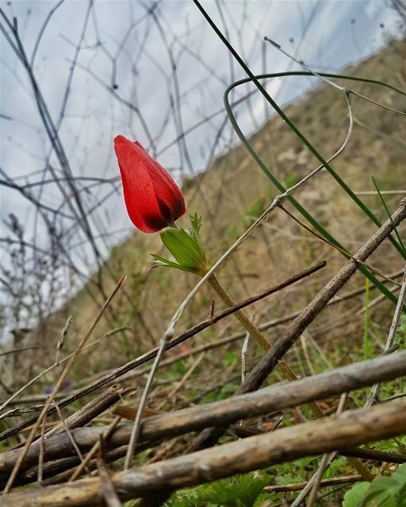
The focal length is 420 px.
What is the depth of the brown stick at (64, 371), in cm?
11.9
